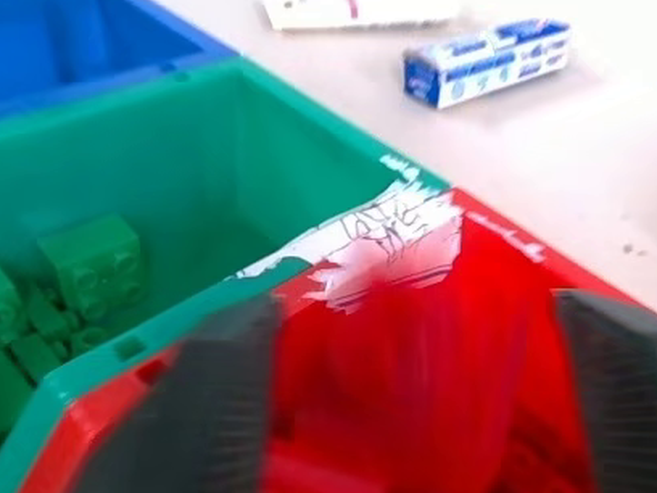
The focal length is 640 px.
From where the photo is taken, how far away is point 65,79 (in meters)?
0.344

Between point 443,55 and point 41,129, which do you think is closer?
point 41,129

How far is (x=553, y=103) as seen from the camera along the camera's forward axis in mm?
427

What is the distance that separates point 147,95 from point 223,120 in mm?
35

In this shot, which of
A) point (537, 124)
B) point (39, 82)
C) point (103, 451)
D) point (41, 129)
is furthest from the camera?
point (537, 124)

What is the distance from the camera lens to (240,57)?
274mm

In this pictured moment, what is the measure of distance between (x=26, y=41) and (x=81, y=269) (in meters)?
0.151

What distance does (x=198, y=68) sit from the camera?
263 mm

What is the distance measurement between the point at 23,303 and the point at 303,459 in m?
0.133

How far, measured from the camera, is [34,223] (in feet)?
0.781

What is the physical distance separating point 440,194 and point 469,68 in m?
0.233

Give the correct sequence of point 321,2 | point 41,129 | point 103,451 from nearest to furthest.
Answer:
point 103,451 → point 41,129 → point 321,2

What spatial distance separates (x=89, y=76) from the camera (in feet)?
1.136

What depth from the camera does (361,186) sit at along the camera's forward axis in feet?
0.773

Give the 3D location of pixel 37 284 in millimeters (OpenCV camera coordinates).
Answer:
(-105, 14, 242)

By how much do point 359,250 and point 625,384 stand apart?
0.384ft

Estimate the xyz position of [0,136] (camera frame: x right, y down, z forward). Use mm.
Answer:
(-106, -36, 217)

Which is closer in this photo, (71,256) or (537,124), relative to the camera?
(71,256)

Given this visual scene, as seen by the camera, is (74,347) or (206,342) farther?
(74,347)

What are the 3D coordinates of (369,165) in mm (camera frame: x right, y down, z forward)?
(15, -29, 231)

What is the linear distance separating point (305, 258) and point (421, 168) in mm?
62

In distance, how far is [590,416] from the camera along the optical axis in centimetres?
8.4

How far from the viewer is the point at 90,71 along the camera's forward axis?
345 mm
